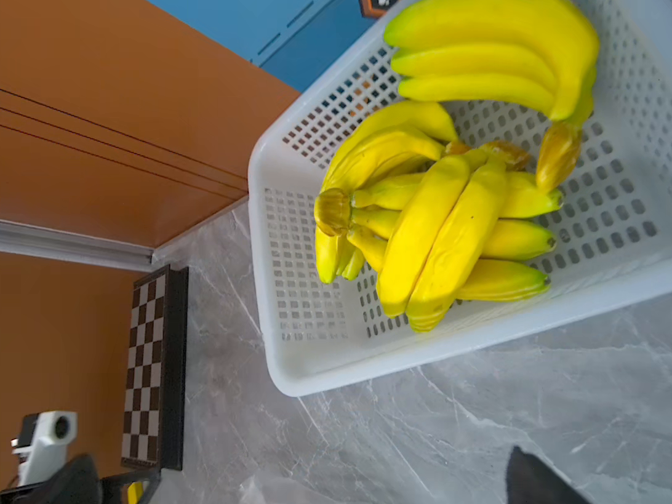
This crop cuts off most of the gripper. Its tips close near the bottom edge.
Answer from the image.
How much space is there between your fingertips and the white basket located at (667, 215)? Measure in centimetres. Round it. 31cm
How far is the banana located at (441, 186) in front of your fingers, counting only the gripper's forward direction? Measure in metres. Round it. 0.22m
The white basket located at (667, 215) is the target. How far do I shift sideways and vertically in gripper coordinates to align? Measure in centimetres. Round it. 24cm right, then 2cm down
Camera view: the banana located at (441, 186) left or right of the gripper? right
